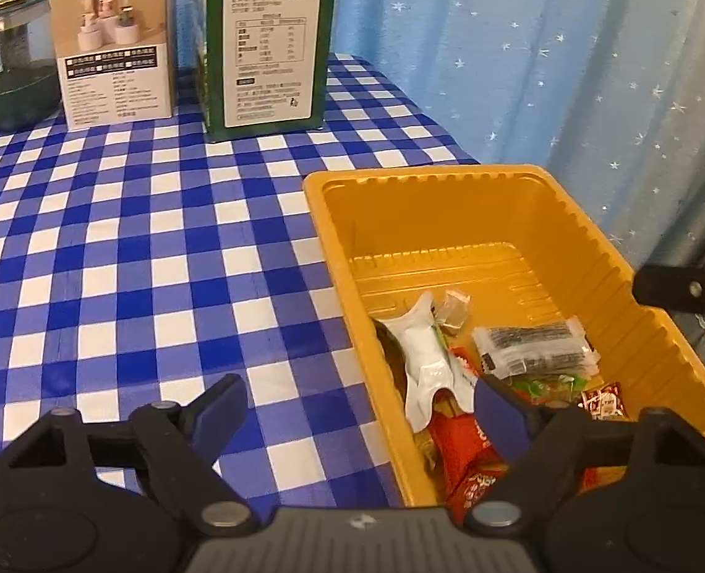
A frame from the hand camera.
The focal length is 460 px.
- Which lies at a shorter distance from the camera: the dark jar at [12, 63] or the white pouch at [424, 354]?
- the white pouch
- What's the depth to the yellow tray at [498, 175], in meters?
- 0.355 meters
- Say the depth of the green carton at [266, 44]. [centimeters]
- 39.3 centimeters
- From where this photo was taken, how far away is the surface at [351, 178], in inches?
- 12.6 inches
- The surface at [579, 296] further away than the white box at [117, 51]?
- no
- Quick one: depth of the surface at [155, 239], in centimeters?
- 34.3 centimeters
